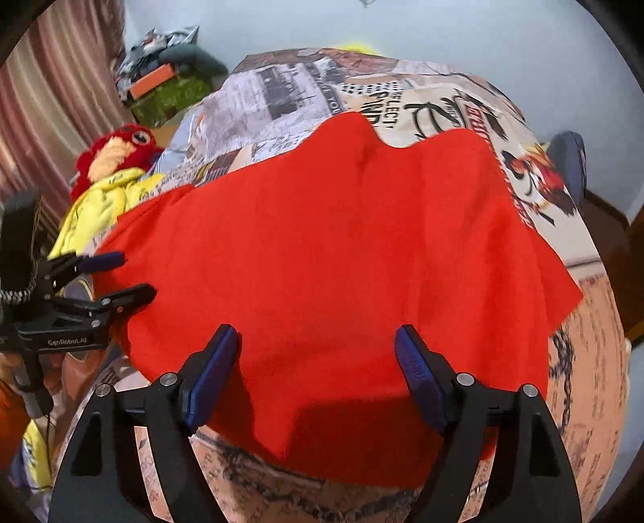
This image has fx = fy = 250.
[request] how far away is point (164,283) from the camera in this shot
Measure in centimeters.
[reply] 17.9cm
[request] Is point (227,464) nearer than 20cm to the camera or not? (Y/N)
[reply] Y
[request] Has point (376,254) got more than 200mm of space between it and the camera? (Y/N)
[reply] N
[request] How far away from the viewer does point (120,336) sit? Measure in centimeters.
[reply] 14.8cm
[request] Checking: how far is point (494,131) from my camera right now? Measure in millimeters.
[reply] 280mm
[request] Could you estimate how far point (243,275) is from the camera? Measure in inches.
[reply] 6.1in
